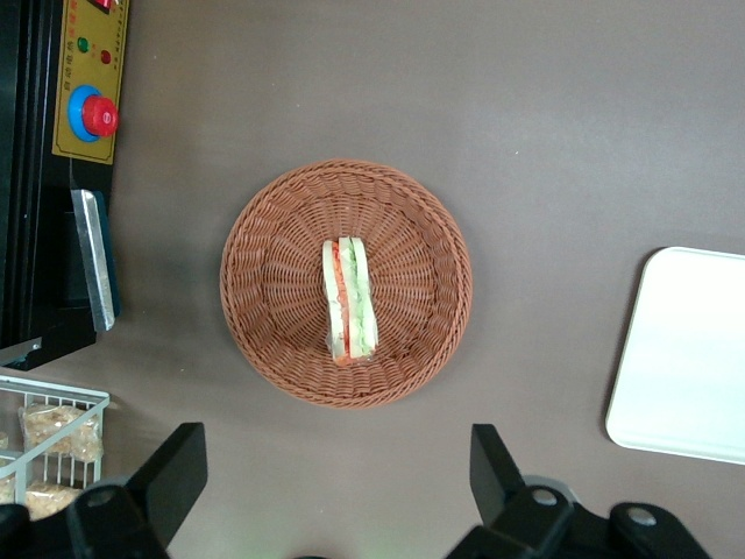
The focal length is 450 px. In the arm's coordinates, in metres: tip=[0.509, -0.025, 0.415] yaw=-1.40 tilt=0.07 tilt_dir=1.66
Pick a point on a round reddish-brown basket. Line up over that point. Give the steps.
Round reddish-brown basket: at (268, 233)
Going straight down, the gripper lands at: (387, 275)
Offset right in the image ≈ -0.146 m
Offset up in the image ≈ 0.054 m
Image right, in the arm's axes = (cos(yaw), sin(yaw)) = (cos(-1.40), sin(-1.40)) = (0.170, -0.985)
Image up, in the arm's axes = (-sin(yaw), cos(yaw)) = (0.985, 0.170)
Move = offset right * image right + offset up * image up = -0.146 * (0.170, -0.985) + 0.054 * (0.985, 0.170) = (0.028, 0.153) m
New position = tip + move = (0.509, -0.025) + (0.028, 0.153) = (0.537, 0.128) m
Distance to move = sqrt(0.028^2 + 0.153^2) = 0.156 m
Lined up already (within 0.02 m)? 0.156 >= 0.02, so no
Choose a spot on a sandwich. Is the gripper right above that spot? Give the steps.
Sandwich: at (349, 301)
Going straight down, the gripper lands at: (387, 275)
Offset right in the image ≈ -0.038 m
Offset up in the image ≈ -0.017 m
Image right, in the arm's axes = (cos(yaw), sin(yaw)) = (cos(-1.40), sin(-1.40)) = (0.170, -0.985)
Image up, in the arm's axes = (-sin(yaw), cos(yaw)) = (0.985, 0.170)
Move = offset right * image right + offset up * image up = -0.038 * (0.170, -0.985) + (-0.017) * (0.985, 0.170) = (-0.023, 0.035) m
New position = tip + move = (0.509, -0.025) + (-0.023, 0.035) = (0.486, 0.010) m
Distance to move = sqrt((-0.023)^2 + 0.035^2) = 0.042 m
Lined up (within 0.02 m)? 0.042 >= 0.02, so no
